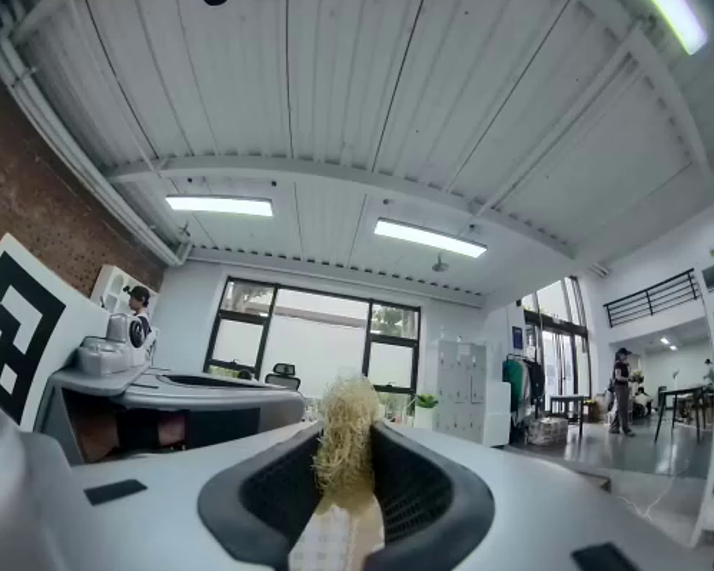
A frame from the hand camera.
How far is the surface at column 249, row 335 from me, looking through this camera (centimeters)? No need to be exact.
329 centimeters.

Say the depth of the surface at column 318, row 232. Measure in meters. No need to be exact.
2.84 meters.

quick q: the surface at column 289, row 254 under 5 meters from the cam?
Yep.

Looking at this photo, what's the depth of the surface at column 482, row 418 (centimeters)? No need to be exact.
263 centimeters.

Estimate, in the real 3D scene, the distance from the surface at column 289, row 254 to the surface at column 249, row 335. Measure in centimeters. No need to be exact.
151 centimeters.

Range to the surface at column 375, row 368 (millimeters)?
3470 millimeters.

